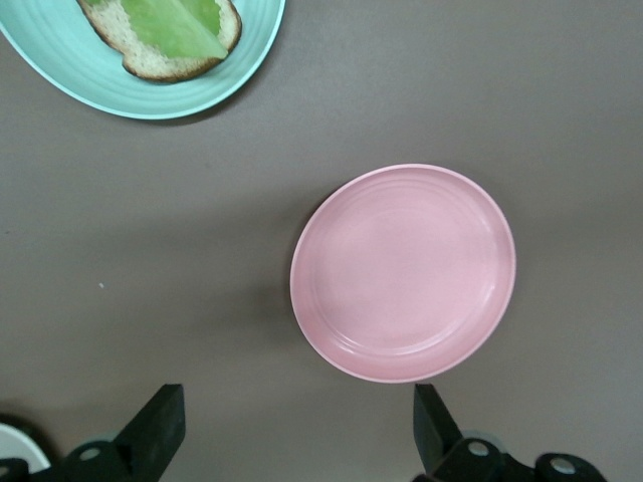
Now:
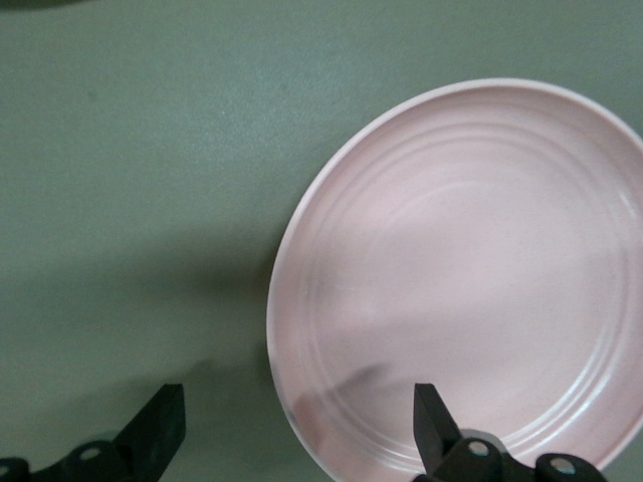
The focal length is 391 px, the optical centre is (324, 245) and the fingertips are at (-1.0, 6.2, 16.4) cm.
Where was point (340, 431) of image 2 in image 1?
[321, 328]
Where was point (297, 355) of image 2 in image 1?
[302, 286]
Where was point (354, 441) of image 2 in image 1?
[327, 334]
